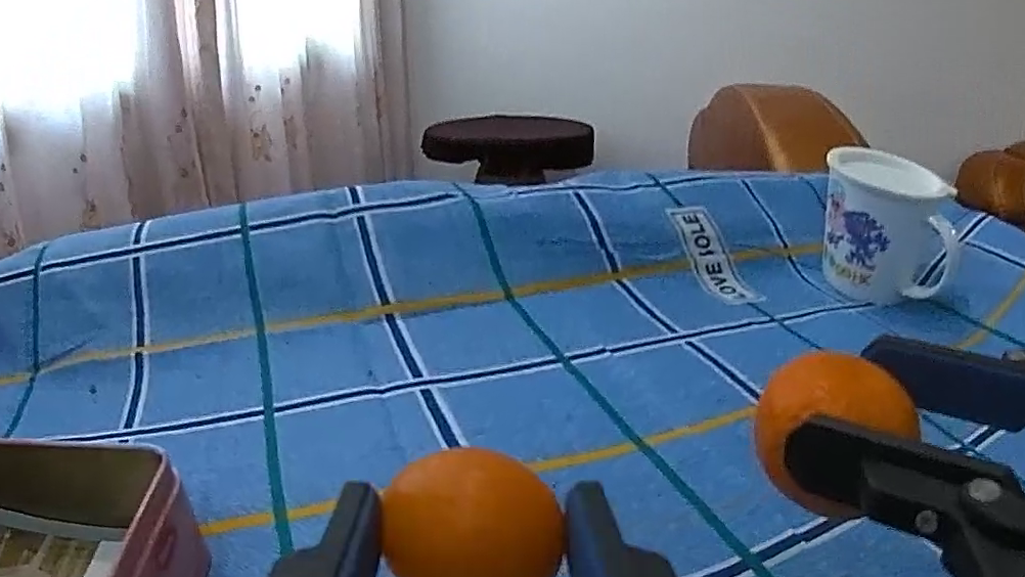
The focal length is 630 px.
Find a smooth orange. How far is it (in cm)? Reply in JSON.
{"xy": [473, 536], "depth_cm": 11.1}
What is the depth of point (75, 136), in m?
1.00
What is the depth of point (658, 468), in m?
0.25
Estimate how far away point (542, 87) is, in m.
2.38
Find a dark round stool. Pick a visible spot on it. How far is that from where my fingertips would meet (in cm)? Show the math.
Where the fingertips would meet: at (470, 505), depth ≈ 13.1 cm
Dark round stool: at (506, 145), depth ≈ 200.6 cm
Ahead = object depth - fingertip depth = 200.6 - 13.1 = 187.5 cm
Right of the fingertips ≈ 11.6 cm
Down from the fingertips ≈ -68.9 cm
Straight-line distance = √(ahead² + right² + down²) = √(187.5² + 11.6² + (-68.9)²) = 200.1 cm
